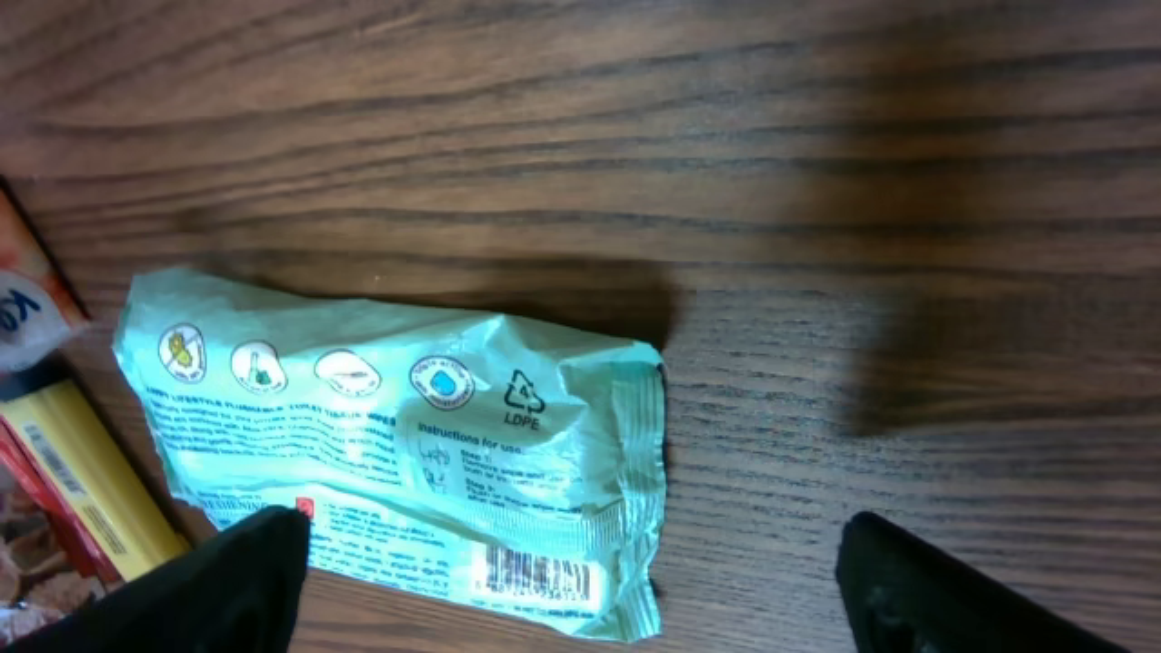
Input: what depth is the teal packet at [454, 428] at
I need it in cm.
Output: 11.5 cm
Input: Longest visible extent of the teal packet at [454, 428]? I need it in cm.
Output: 12.1 cm
